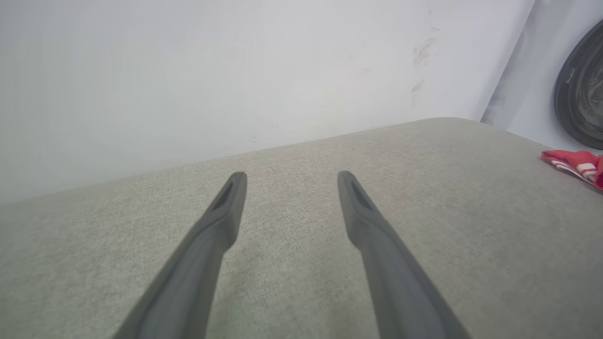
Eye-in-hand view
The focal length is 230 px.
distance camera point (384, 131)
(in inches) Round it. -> approximately 15 in
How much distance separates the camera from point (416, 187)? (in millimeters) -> approximately 231 mm
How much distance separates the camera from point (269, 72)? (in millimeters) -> approximately 421 mm
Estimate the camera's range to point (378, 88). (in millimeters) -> approximately 568 mm
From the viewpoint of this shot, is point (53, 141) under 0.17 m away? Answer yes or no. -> no
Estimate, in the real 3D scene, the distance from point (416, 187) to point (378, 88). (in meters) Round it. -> approximately 0.40 m
